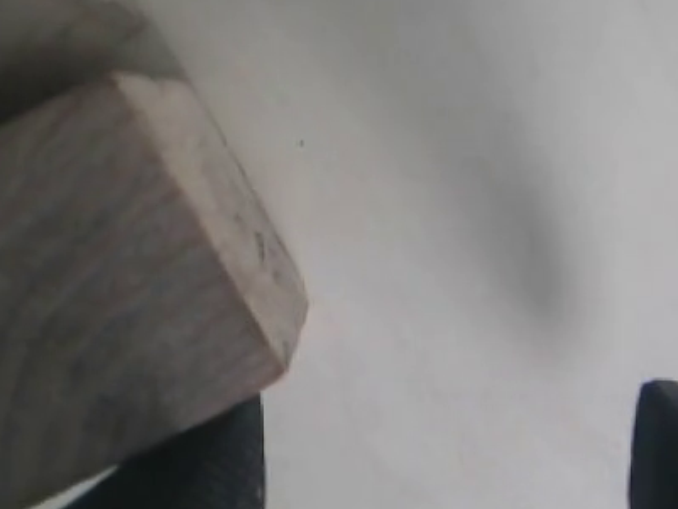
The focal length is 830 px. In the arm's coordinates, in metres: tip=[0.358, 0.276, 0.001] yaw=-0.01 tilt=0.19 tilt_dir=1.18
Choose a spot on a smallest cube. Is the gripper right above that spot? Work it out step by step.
Smallest cube: at (68, 293)
Where the gripper would land: (443, 387)
Error right in the picture ≈ -0.046 m
Error up in the picture ≈ 0.028 m
Picture right, in the arm's axes = (cos(yaw), sin(yaw)) = (cos(-0.01), sin(-0.01)) = (1.000, -0.010)
Picture up, in the arm's axes = (-sin(yaw), cos(yaw)) = (0.010, 1.000)
Move = error right × picture right + error up × picture up = -0.046 × (1.000, -0.010) + 0.028 × (0.010, 1.000) = (-0.046, 0.028) m
Goal = tip + move = (0.358, 0.276) + (-0.046, 0.028) = (0.312, 0.304) m
Distance to move = √((-0.046)² + 0.028²) = 0.054 m
Lined up (within 0.02 m)? 0.054 ≥ 0.02, so no
